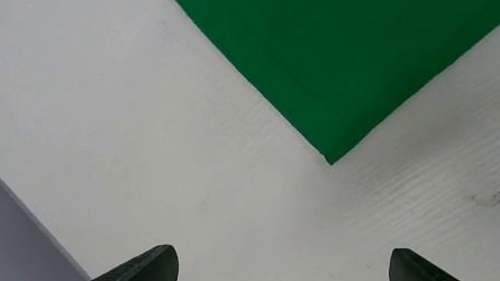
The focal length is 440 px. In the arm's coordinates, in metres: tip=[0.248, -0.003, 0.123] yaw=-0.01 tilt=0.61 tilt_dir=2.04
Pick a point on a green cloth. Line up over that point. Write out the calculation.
Green cloth: at (339, 19)
Where the gripper would land: (350, 173)
Gap right in the image ≈ -0.008 m
Gap up in the image ≈ 0.080 m
Image right, in the arm's axes = (cos(yaw), sin(yaw)) = (cos(-0.01), sin(-0.01)) = (1.000, -0.010)
Image up, in the arm's axes = (-sin(yaw), cos(yaw)) = (0.010, 1.000)
Move = gap right × image right + gap up × image up = -0.008 × (1.000, -0.010) + 0.080 × (0.010, 1.000) = (-0.007, 0.080) m
Target = tip + move = (0.248, -0.003) + (-0.007, 0.080) = (0.241, 0.077) m
Distance to move = √((-0.007)² + 0.080²) = 0.080 m
Lined up before moving (within 0.02 m)? 0.080 ≥ 0.02, so no
